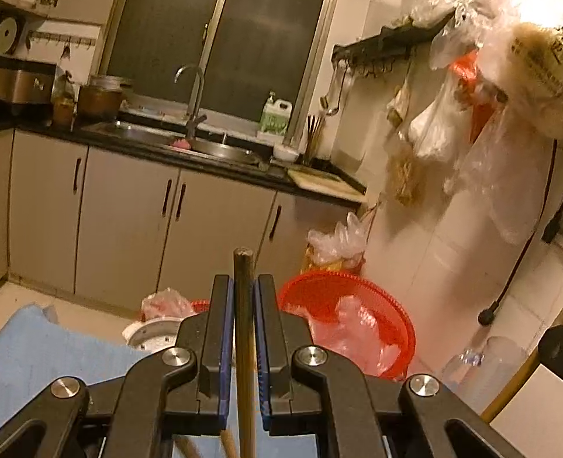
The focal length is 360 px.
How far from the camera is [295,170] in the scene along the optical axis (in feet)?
4.92

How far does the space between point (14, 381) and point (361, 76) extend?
167.7 cm

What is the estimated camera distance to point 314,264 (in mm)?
1222

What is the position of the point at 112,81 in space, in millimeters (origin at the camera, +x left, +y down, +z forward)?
(776, -677, 1431)

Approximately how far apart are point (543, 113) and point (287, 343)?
1.894 ft

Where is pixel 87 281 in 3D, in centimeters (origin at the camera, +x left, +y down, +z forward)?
(82.1, 24.2, 137.8)

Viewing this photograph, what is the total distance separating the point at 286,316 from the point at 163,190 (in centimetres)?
126.2

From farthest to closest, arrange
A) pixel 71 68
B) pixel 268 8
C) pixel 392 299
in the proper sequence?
pixel 268 8
pixel 71 68
pixel 392 299

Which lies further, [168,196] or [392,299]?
[168,196]

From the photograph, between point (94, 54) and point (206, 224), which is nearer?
point (206, 224)

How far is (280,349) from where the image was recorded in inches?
3.33

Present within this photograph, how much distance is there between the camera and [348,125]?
5.295 ft

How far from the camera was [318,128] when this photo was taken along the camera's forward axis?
1765mm

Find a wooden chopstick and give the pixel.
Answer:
(245, 364)

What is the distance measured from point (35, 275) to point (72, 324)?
300 millimetres

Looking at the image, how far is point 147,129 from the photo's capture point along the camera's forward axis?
1.55 meters

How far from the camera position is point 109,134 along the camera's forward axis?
122.5 centimetres

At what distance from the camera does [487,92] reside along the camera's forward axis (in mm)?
604
